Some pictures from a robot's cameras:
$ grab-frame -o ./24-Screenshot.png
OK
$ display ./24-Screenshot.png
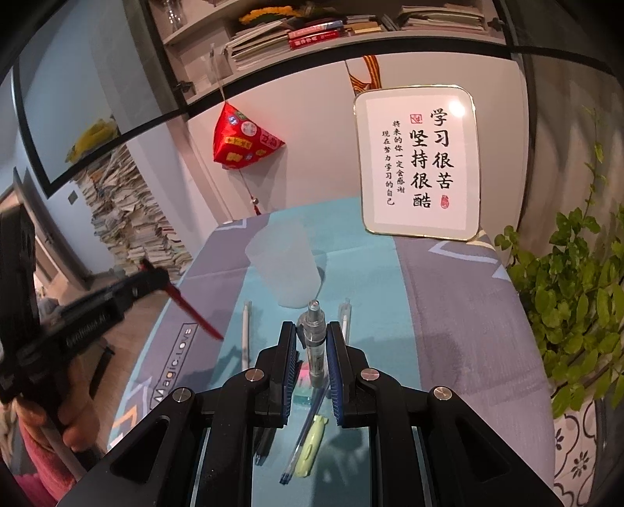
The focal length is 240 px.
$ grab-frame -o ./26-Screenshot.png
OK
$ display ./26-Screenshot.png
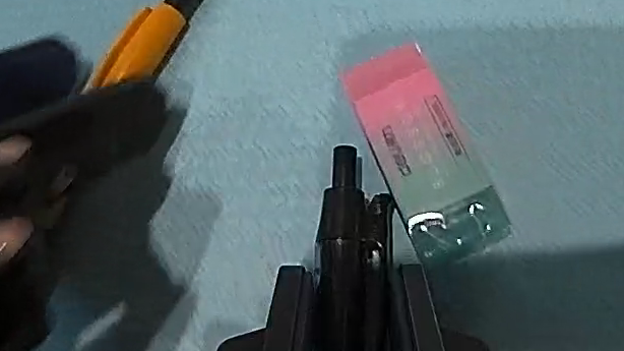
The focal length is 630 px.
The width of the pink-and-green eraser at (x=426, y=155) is 1.9 centimetres.
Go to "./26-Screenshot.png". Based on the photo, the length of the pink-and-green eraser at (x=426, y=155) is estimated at 4.8 centimetres.
